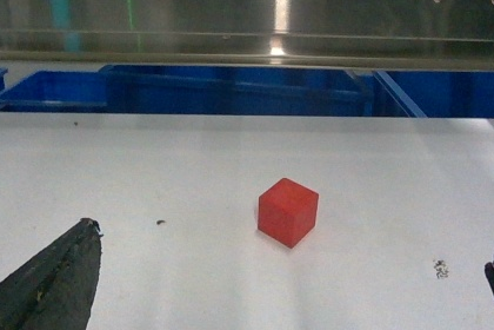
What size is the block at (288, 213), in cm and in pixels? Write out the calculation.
Actual size ≈ 5.2 cm
Opposite edges: (258, 198), (314, 226)
Size in the image = √((314 - 258)² + (226 - 198)²) = 63 px
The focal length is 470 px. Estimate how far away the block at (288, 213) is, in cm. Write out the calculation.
Distance = focal length · actual size / size in the image = 470 · 5.2 / 63 = 38.8 cm
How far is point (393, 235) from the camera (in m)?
0.383
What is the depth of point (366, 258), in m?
0.361
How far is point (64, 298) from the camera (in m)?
0.083
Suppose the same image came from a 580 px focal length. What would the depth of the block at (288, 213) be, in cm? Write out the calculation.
Distance = focal length · actual size / size in the image = 580 · 5.2 / 63 = 47.9 cm
